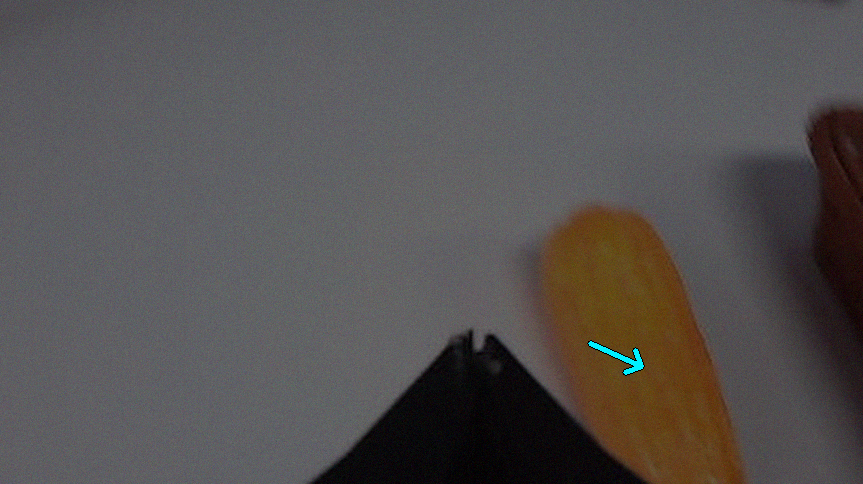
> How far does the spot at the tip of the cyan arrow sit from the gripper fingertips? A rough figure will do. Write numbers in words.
Twenty-one centimetres
